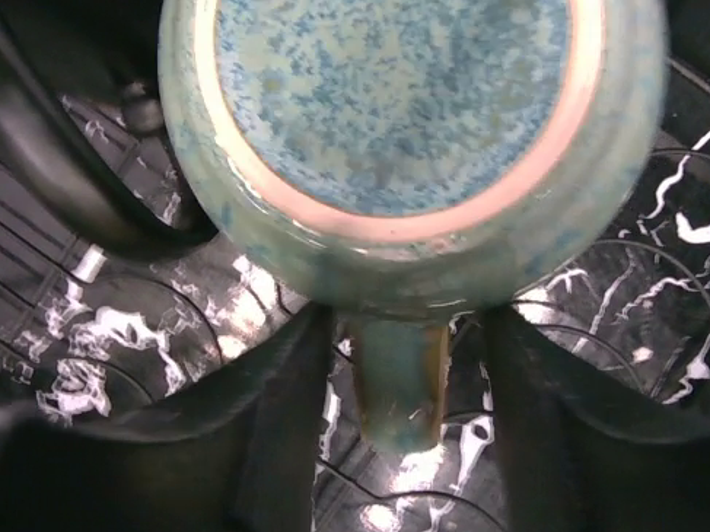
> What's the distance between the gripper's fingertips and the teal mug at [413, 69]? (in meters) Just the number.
0.078
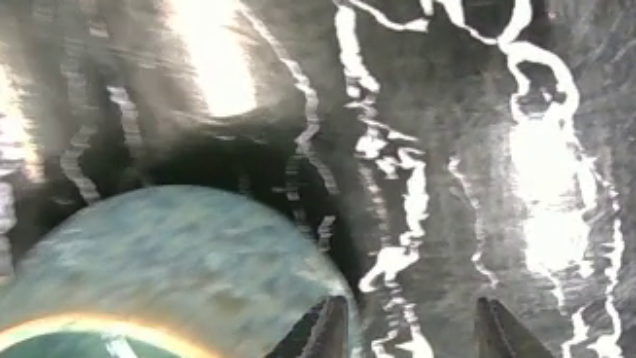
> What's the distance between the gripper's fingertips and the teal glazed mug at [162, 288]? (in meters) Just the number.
0.068
